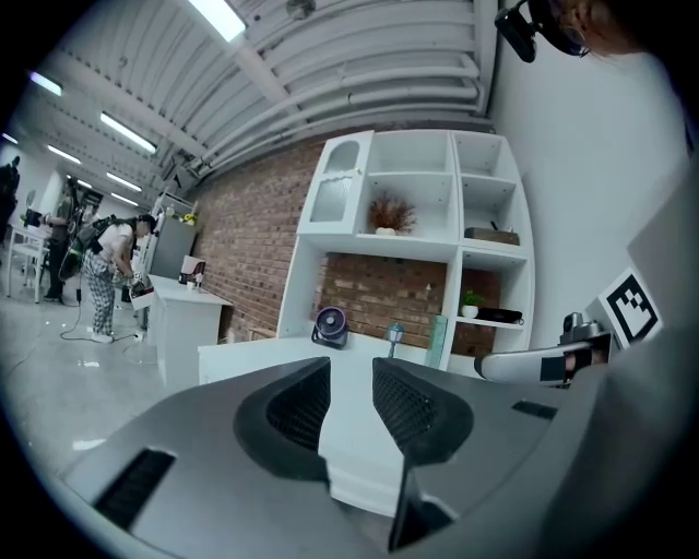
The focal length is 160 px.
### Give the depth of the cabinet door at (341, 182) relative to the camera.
28.8 in

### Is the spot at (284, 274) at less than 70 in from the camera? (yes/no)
yes

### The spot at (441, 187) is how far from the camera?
25.5 in

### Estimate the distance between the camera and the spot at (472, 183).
22.1 in

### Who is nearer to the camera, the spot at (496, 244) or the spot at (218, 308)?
the spot at (496, 244)

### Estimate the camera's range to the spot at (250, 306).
47.8 in

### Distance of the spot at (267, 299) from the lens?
45.8 in

